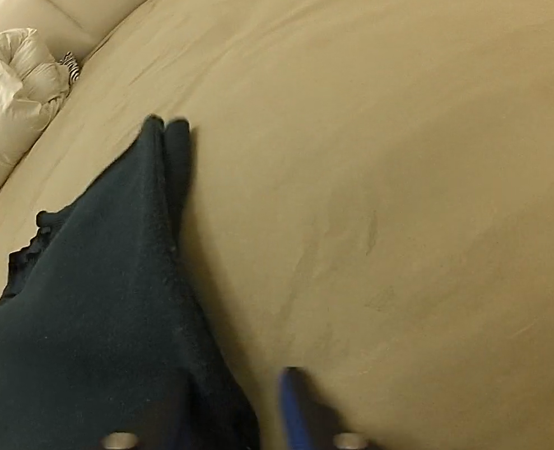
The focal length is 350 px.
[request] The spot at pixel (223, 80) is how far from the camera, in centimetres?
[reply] 26.4 cm
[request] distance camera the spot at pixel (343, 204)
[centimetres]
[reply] 13.0 cm
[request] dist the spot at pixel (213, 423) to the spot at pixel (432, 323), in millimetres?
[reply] 79 mm
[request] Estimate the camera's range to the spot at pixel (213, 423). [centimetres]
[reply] 10.1 cm
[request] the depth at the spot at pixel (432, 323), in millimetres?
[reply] 90 mm
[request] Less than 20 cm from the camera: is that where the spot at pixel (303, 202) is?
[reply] Yep
